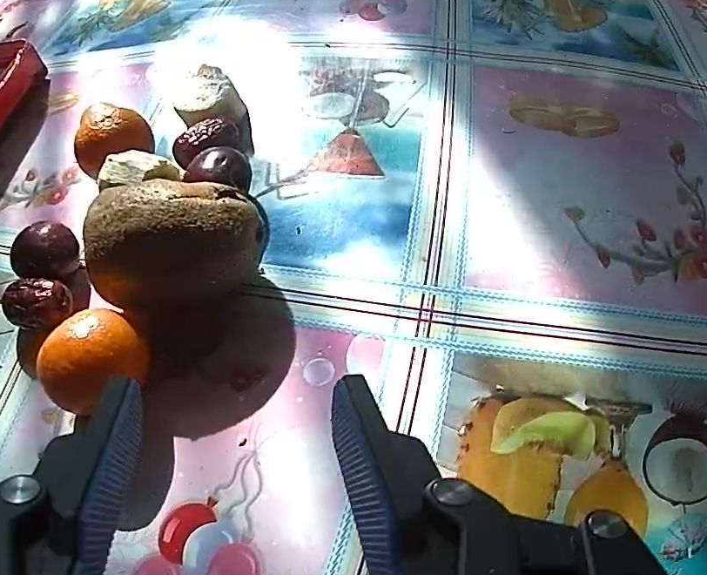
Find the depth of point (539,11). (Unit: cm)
27.4
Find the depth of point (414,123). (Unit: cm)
23.0
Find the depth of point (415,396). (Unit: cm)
16.6
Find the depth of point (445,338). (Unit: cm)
17.6
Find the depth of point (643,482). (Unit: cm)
14.3
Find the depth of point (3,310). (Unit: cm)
17.8
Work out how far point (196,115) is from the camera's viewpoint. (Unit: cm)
22.2
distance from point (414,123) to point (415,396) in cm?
12.3
